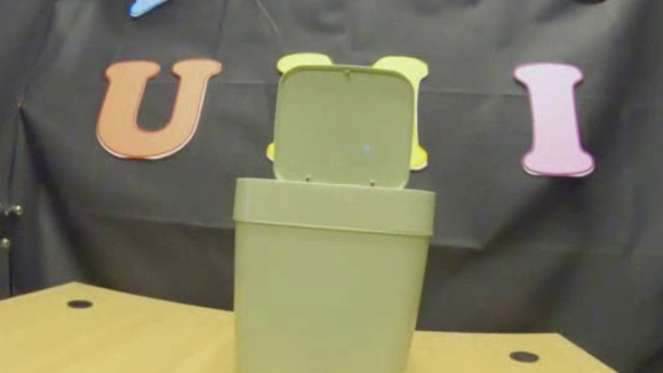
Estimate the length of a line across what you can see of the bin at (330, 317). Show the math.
Physical span ≈ 18.6 cm
Edge pixels: (234, 229), (427, 251)
Apparent span = √((427 - 234)² + (251 - 229)²) = 194 px
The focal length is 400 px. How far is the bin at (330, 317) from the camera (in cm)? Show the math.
Depth = focal length × physical span / apparent span = 400 × 18.6 / 194 = 38.4 cm
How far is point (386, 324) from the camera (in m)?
0.384
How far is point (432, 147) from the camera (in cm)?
82.8
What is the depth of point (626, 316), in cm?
69.4
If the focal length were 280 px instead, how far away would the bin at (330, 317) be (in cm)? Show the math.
Depth = focal length × physical span / apparent span = 280 × 18.6 / 194 = 26.8 cm
